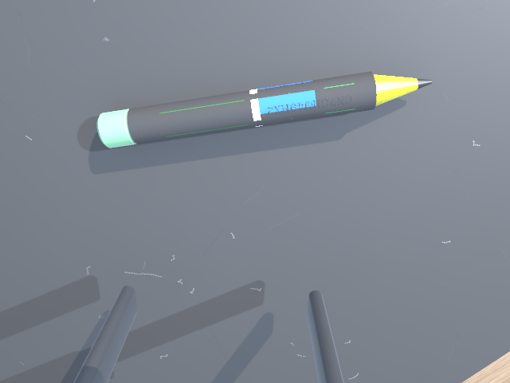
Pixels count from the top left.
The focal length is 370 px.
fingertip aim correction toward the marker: right 0.5 inches, up 2.8 inches
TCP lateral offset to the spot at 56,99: left 2.3 inches
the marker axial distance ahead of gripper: 0.3 inches
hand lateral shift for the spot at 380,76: right 2.1 inches
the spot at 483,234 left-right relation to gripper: right
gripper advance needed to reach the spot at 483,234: 0.7 inches
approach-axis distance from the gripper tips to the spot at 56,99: 0.8 inches
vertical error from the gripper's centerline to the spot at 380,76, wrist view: up 3.2 inches
